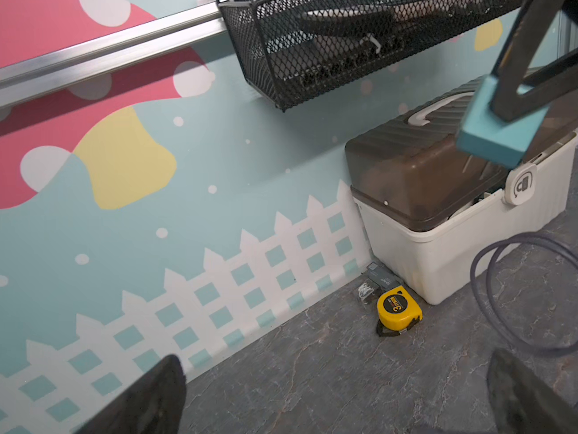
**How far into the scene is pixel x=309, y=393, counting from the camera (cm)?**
39.7 cm

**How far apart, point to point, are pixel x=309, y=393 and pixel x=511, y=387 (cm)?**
36.5 cm

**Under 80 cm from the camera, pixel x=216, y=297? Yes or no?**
yes

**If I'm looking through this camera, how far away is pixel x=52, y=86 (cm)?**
33.7 cm

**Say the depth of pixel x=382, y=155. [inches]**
14.5 in

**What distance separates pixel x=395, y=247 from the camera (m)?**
0.427 m

